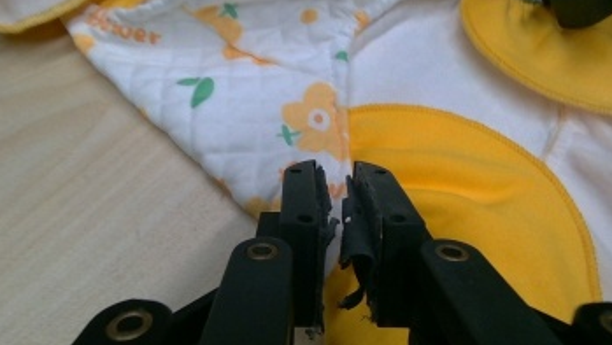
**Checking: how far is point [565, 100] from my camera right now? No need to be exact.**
6 inches

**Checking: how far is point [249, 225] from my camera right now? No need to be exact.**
5 inches

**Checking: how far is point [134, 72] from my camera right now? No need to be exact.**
6 inches

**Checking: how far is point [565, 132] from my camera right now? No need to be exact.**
6 inches

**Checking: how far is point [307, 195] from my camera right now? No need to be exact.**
3 inches

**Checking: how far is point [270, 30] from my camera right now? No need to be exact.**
6 inches

